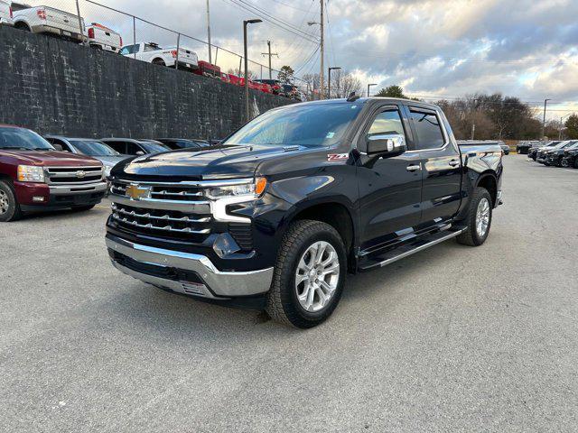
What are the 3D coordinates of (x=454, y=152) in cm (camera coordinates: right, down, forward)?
(210, -82, 547)

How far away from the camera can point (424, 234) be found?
491 cm

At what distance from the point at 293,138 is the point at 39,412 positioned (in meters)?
2.99

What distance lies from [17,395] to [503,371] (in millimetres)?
3121

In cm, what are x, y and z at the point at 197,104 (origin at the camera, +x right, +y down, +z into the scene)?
(-554, -680, 2606)

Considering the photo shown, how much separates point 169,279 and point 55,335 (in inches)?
45.2

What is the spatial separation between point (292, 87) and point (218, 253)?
41.8 metres

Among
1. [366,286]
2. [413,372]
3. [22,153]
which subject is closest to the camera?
[413,372]

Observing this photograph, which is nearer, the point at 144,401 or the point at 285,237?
the point at 144,401

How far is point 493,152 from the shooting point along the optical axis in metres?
6.40

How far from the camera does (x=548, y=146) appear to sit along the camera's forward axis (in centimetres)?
3297

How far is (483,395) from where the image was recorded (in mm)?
2635

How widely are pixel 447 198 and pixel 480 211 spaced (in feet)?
4.20

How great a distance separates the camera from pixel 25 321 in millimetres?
3725

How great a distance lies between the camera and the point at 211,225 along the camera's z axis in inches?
119

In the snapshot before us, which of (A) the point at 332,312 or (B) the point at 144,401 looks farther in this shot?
(A) the point at 332,312

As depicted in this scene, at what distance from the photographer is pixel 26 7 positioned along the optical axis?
55.5ft

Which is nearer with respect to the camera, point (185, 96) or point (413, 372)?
point (413, 372)

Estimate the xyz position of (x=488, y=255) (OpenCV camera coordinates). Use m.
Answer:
(2.70, 0.53, 5.85)

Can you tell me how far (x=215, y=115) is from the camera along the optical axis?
92.1 ft

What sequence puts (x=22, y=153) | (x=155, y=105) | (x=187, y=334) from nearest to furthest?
1. (x=187, y=334)
2. (x=22, y=153)
3. (x=155, y=105)

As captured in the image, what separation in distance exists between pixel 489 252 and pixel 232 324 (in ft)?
13.4

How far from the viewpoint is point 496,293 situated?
4371mm
